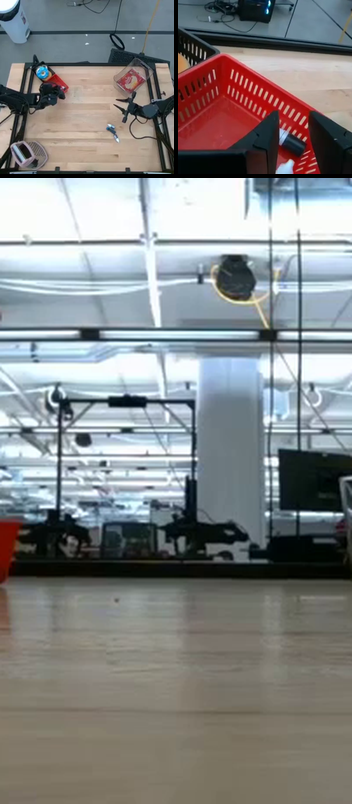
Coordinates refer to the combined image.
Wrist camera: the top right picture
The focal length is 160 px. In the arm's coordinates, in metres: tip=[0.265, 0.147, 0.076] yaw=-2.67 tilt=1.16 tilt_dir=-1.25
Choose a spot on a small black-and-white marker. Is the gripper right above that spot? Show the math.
Small black-and-white marker: at (289, 142)
Spot straight below the gripper: (261, 160)
Offset right in the picture ≈ 0.025 m
Offset up in the picture ≈ 0.015 m
Picture right, in the arm's axes = (cos(yaw), sin(yaw)) = (cos(-2.67), sin(-2.67)) = (-0.891, -0.454)
Picture up, in the arm's axes = (-sin(yaw), cos(yaw)) = (0.454, -0.891)
Move = offset right · picture right + offset up · picture up = 0.025 · (-0.891, -0.454) + 0.015 · (0.454, -0.891) = (-0.015, -0.025) m
Goal = tip + move = (0.265, 0.147) + (-0.015, -0.025) = (0.250, 0.122) m
Distance to move = √((-0.015)² + (-0.025)²) = 0.029 m
Lined up (within 0.02 m)? 0.029 ≥ 0.02, so no
